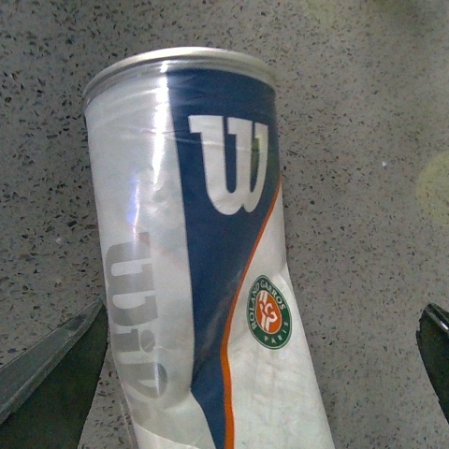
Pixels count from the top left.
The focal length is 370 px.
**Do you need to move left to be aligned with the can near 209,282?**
Yes

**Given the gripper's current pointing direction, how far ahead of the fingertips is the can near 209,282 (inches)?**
Approximately 0.6 inches.

